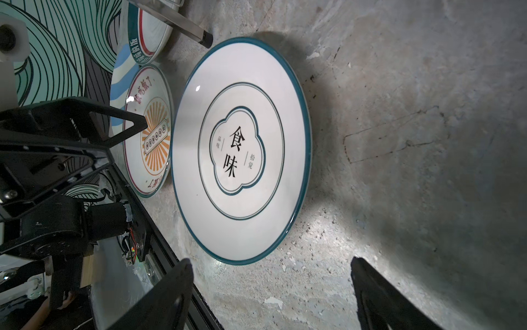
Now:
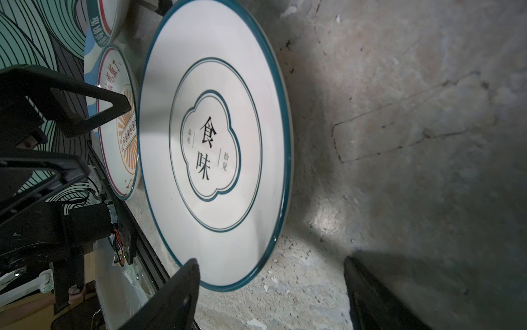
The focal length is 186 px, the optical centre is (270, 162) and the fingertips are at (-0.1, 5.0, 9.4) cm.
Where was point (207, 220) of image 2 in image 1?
[230, 211]
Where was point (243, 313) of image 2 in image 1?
[261, 293]
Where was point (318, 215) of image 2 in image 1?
[331, 203]
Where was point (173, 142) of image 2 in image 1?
[202, 147]
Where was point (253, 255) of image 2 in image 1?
[272, 235]
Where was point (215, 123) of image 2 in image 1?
[243, 131]
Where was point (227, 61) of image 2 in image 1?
[258, 85]
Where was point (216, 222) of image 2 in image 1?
[238, 212]
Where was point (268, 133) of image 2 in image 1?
[290, 139]
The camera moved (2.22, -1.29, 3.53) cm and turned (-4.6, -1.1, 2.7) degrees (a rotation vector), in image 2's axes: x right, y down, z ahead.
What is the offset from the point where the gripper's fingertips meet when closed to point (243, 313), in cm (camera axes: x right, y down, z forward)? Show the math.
Same point in image 1: (261, 293)
Lens distortion: small
Without the rotation = (261, 293) rotated by (4.6, 1.1, -2.7) degrees = (270, 272)
Shift in y = 272 - 313 = -41 px
Pixels from centre = 272 - 162 = 110 px
Depth = (focal length · move down - pixels from centre · move ahead) / shift = (186 · (-1.29) - 110 · 3.53) / (-41) = (-239.94 - 388.3) / (-41) = -628.24 / (-41) = 15.3 cm
Right of the camera ≈ -2.3 cm
Down from the camera ≈ 11.7 cm
From the fingertips = (right, down, depth) - fingertips = (-2.3, 11.7, 15.3) - (-0.1, 5.0, 9.4) = (-2.2, 6.7, 5.9) cm
Between the fingers? no
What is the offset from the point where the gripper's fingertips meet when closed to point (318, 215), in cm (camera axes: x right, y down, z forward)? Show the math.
Same point in image 1: (331, 203)
Lens distortion: small
Without the rotation = (331, 203) rotated by (4.6, 1.1, -2.7) degrees = (336, 185)
Shift in y = 185 - 215 = -30 px
Pixels from centre = 185 - 162 = 23 px
Depth = (focal length · move down - pixels from centre · move ahead) / shift = (186 · (-1.29) - 23 · 3.53) / (-30) = (-239.94 - 81.19) / (-30) = -321.13 / (-30) = 10.7 cm
Right of the camera ≈ 2.7 cm
Down from the camera ≈ 2.9 cm
From the fingertips = (right, down, depth) - fingertips = (2.7, 2.9, 10.7) - (-0.1, 5.0, 9.4) = (2.8, -2.1, 1.3) cm
Between the fingers? no
